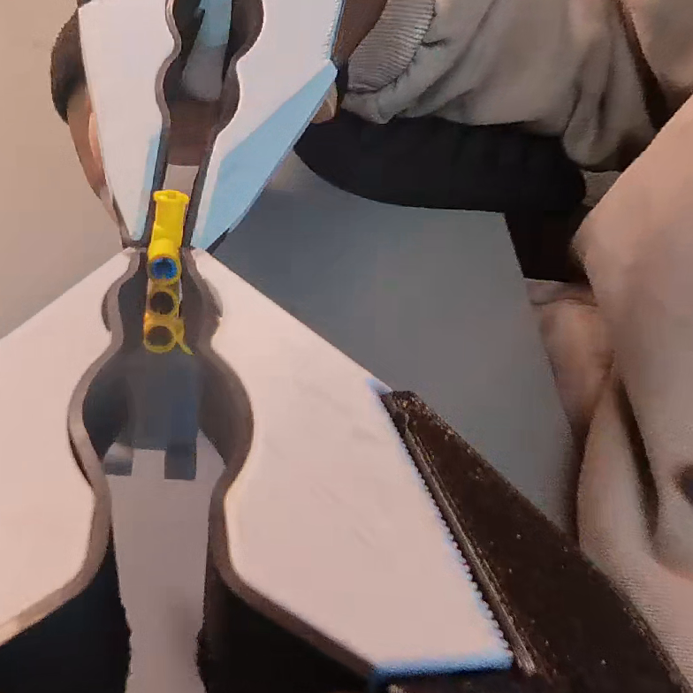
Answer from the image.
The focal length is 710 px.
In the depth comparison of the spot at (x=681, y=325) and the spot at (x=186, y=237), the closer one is the spot at (x=186, y=237).
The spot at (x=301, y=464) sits 87mm from the camera.
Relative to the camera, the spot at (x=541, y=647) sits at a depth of 73mm.
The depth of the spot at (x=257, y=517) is 79mm.
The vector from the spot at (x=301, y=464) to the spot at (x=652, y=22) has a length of 348mm.
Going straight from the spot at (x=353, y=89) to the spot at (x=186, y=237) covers 216mm.
